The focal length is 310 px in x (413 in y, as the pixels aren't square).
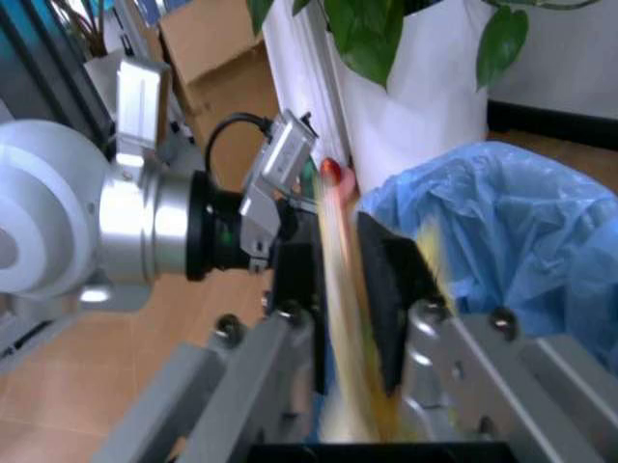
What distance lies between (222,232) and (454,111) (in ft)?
1.95

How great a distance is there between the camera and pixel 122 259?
0.24 m

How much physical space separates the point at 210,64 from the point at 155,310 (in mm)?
624

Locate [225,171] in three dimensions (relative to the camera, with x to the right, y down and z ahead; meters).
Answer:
(-0.307, -0.175, 1.192)

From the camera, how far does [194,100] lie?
41.80 inches

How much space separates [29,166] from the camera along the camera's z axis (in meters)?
0.20

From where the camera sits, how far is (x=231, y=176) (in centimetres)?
120.8

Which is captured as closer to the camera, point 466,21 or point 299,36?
point 466,21

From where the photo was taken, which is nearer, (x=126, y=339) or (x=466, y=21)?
(x=466, y=21)

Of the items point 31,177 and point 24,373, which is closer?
point 31,177

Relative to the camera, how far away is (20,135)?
0.20 metres

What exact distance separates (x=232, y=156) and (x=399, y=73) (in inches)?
28.56

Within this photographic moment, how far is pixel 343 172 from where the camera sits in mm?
1095

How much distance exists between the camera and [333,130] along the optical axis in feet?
3.48

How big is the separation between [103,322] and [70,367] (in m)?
0.14

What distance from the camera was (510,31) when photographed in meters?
0.45

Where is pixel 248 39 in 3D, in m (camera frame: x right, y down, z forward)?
(-0.188, -0.474, 1.020)
